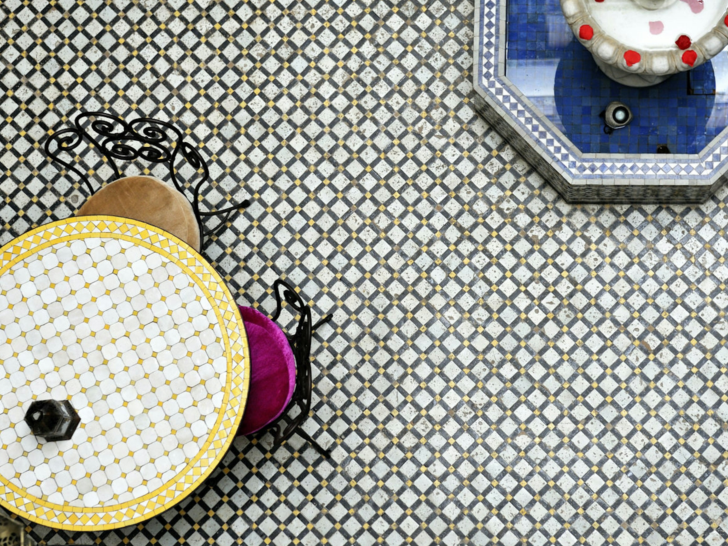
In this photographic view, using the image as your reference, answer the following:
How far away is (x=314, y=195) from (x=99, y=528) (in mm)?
1973

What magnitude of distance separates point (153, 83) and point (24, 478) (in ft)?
7.26

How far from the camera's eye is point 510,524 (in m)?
4.26

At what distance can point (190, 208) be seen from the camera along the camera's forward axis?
4095 millimetres

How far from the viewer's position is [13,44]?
15.7 feet

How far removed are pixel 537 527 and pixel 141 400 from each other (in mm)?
2071

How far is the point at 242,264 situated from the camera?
4558 mm

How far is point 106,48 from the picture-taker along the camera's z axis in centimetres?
475

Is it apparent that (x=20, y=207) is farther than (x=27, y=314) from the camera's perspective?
Yes

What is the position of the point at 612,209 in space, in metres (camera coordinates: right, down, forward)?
(1.32, -0.34, 4.44)

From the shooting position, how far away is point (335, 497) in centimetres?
435

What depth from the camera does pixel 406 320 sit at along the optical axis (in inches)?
175

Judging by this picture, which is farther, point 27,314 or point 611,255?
point 611,255

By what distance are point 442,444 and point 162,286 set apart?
65.0 inches

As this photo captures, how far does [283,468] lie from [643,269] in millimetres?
2141

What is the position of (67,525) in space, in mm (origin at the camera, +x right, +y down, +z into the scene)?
(-1240, 1056, 3589)

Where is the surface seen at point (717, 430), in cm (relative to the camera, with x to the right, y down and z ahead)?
(181, 81, 425)

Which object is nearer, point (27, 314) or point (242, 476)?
point (27, 314)

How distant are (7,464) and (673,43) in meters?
3.60

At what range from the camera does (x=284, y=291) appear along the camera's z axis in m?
4.02

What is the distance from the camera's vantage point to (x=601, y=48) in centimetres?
400
